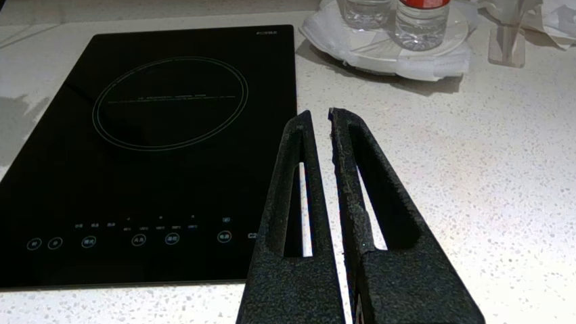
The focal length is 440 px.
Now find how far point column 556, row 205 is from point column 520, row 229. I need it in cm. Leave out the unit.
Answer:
5.0
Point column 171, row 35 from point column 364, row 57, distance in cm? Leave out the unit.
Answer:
29.8
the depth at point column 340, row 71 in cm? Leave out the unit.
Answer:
56.6
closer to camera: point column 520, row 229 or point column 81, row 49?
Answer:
point column 520, row 229
